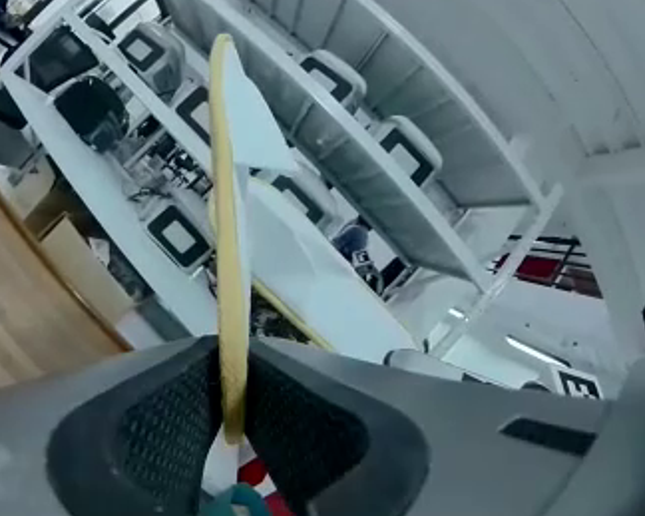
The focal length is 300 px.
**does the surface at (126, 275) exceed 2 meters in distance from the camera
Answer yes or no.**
no

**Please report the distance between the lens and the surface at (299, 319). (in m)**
Somewhere near 0.266 meters.

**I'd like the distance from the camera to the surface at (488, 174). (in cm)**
Close to 131.6 centimeters.

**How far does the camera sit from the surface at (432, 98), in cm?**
The surface at (432, 98) sits about 116.4 centimeters away.

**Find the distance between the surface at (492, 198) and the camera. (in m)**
Around 1.437 meters.

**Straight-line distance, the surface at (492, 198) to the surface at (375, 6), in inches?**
The distance is about 39.5 inches.

